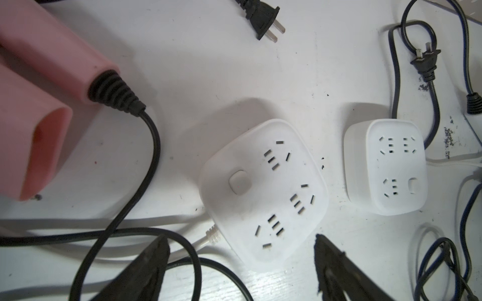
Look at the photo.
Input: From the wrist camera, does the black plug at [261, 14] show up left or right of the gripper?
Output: Right
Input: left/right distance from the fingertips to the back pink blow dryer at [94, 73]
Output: Left 9.1 centimeters
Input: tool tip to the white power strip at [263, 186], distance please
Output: 4.9 centimeters
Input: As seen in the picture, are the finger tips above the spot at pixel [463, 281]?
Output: Yes
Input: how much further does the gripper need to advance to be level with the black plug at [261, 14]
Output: 13.2 centimeters
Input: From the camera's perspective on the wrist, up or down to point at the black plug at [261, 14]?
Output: Up
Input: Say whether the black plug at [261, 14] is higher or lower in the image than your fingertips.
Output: Higher
